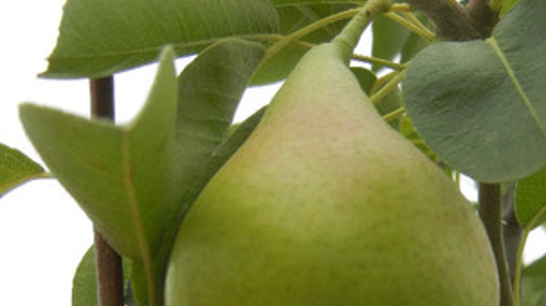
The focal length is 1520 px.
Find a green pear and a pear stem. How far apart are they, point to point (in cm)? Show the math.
Green pear: at (328, 274), depth ~ 27.6 cm
Pear stem: at (418, 0), depth ~ 35.5 cm
Offset in the image plane ~ 6.8 cm
Depth offset = 35.5 - 27.6 = 7.9 cm
Distance = sqrt(offset in the image plane**2 + depth offset**2) = sqrt(6.8**2 + 7.9**2) = 10.4 cm
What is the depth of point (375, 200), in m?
0.28
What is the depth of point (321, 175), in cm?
28.8
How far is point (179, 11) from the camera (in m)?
0.32
